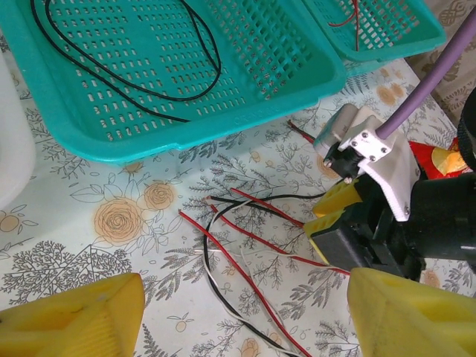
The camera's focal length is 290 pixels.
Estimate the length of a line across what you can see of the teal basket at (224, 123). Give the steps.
True size ~ 25.3 cm
Edge pixels: (26, 81), (345, 81)
Size in pixels = 345 - 26 = 319 px
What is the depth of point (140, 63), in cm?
31.9
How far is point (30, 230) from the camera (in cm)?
22.2
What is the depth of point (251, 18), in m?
0.337
